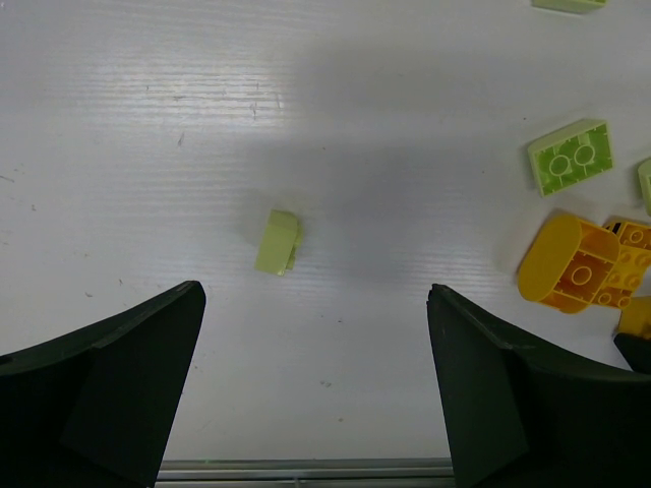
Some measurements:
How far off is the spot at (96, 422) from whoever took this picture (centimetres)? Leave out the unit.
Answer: 8.9
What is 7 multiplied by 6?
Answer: 7 multiplied by 6 is 42.
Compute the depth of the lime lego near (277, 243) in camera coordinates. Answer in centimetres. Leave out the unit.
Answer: 24.6
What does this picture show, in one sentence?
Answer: A gripper's two dark fingers reach over a pale, scuffed surface with a few green and yellow-orange toy bricks on it.
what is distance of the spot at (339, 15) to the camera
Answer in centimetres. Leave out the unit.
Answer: 22.9
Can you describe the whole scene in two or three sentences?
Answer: The view looks down on a pale, worn surface with two black gripper fingers coming in from the lower corners. A small lime-green brick sits by itself near the middle, while more green bricks and some yellow-orange ones are towards the right side. A metallic strip runs along the bottom of the picture.
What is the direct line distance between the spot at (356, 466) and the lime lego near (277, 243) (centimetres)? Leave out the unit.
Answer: 23.3
